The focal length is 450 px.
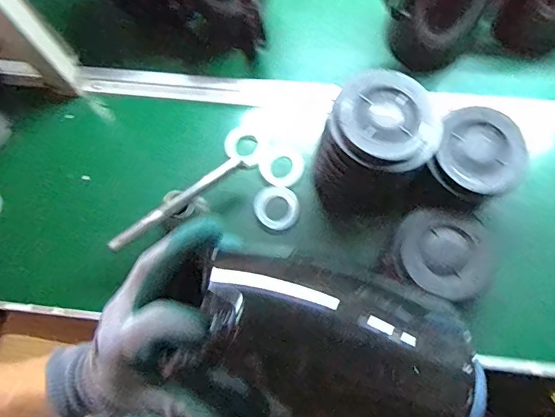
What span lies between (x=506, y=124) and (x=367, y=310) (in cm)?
37.5

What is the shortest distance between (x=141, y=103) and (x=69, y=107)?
106mm

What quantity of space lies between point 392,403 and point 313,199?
1.167ft

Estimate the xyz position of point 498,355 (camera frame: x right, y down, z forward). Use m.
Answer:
(0.302, 0.200, 0.616)

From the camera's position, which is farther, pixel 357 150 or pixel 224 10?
pixel 224 10

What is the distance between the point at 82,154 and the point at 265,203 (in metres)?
0.320

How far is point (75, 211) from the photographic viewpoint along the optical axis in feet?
2.502

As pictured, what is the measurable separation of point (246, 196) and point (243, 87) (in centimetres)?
19.2

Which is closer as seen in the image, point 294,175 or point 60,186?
point 294,175

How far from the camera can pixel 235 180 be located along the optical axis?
64.5 cm

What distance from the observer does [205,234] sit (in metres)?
0.286

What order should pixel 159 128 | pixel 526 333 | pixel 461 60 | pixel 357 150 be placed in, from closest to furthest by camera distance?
pixel 357 150 < pixel 526 333 < pixel 461 60 < pixel 159 128

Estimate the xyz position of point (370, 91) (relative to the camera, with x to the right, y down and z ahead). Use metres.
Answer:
(0.104, -0.131, 0.505)

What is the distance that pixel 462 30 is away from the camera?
2.079ft

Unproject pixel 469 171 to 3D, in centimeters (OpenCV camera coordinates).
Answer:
(23.1, -4.5, 54.2)

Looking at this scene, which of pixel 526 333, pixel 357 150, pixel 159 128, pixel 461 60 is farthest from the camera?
pixel 159 128

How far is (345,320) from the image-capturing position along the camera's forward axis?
0.305 m

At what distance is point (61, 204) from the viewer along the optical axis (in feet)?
2.463

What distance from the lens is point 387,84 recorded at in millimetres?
506

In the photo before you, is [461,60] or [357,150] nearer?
[357,150]

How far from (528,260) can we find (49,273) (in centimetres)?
75.8

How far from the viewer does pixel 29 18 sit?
1.928 ft

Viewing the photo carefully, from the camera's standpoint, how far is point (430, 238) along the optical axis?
55.5 cm
